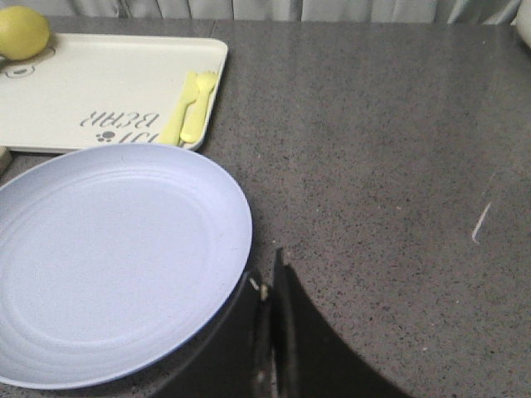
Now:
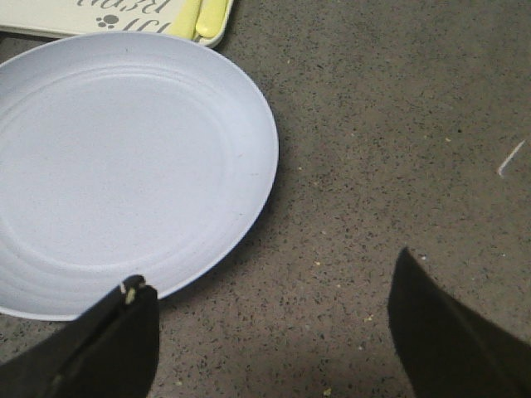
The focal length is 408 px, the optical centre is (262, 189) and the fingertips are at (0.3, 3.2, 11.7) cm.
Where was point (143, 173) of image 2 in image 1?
[137, 257]
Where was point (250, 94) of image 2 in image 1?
[227, 185]
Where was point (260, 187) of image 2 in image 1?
[239, 259]
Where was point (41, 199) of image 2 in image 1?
[47, 287]
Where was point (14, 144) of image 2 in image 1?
[24, 243]
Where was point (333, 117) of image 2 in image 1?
[299, 197]
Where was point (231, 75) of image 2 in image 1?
[211, 171]
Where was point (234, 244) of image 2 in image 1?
[215, 311]
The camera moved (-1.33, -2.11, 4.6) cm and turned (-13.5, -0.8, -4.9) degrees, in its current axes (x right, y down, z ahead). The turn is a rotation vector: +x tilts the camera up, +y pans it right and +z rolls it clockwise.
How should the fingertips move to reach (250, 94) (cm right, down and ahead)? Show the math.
Match in image 1: (227, 185)
Lens distortion: small
Corrected for the turn = (227, 185) rotated by (13.5, 0.8, 4.9) degrees = (236, 84)
Disparity in x = 236 - 250 = -14 px
Pixels from centre = 236 - 262 = -26 px
Depth = (focal length × move right - pixels from centre × move ahead) / disparity = (408 × (-1.33) - (-26) × 4.6) / (-14) = (-542.64 - (-119.6)) / (-14) = -423.04 / (-14) = 30.2 cm
Right of the camera = (x - centre x) × depth / focal length = (250 - 262) × 30.2 / 408 = -0.9 cm
Down from the camera = (y - centre y) × depth / focal length = (94 - 189) × 30.2 / 408 = -7.0 cm
From the fingertips = (right, down, depth) - fingertips = (-0.9, -7.0, 30.2) - (0.3, 3.2, 11.7) = (-1.2, -10.2, 18.5) cm
Between the fingers? no
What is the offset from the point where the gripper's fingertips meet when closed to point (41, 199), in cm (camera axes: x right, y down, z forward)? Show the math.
Match in image 1: (47, 287)
Lens distortion: small
Corrected for the turn = (47, 287) rotated by (13.5, 0.8, 4.9) degrees = (56, 171)
Disparity in y = 171 - 199 = -28 px
Pixels from centre = 171 - 189 = -18 px
Depth = (focal length × move down - pixels from centre × move ahead) / disparity = (408 × (-2.11) - (-18) × 4.6) / (-28) = (-860.88 - (-82.8)) / (-28) = -778.08 / (-28) = 27.8 cm
Right of the camera ≈ -14.9 cm
Down from the camera ≈ 0.7 cm
From the fingertips = (right, down, depth) - fingertips = (-14.9, 0.7, 27.8) - (0.3, 3.2, 11.7) = (-15.2, -2.5, 16.1) cm
Between the fingers? no
